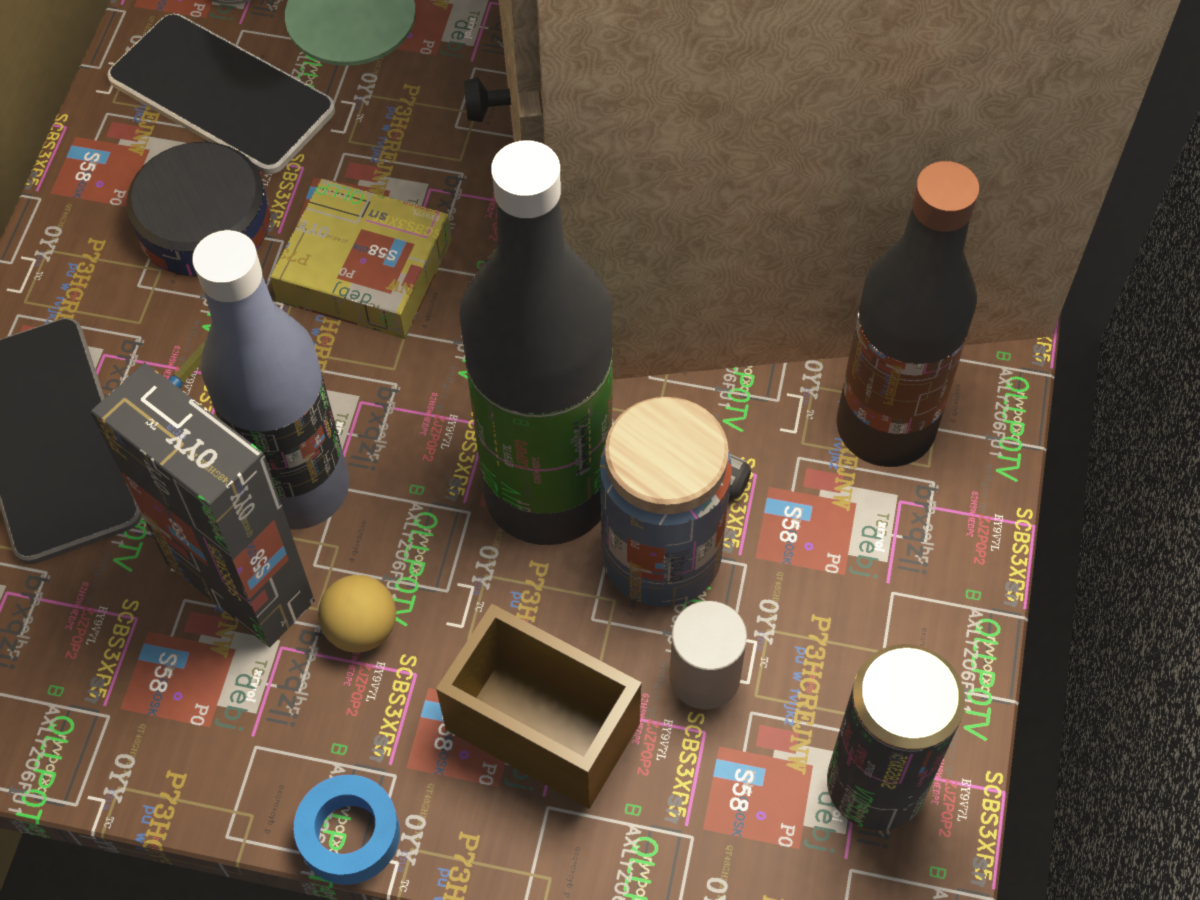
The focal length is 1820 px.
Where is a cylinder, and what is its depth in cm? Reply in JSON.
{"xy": [707, 654], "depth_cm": 95.5}
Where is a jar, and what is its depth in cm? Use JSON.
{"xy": [664, 501], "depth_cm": 92.2}
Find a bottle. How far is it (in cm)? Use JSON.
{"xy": [538, 360], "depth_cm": 88.3}
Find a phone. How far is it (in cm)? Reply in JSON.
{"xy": [221, 92], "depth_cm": 120.6}
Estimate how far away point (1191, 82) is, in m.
2.31
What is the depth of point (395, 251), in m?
1.12
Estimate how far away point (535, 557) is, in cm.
104.7
